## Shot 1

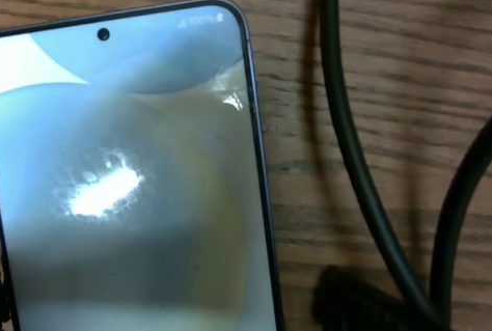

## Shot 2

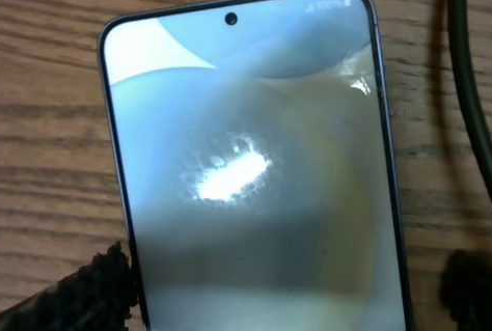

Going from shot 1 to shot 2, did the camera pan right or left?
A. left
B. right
A
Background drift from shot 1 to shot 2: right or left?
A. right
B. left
A
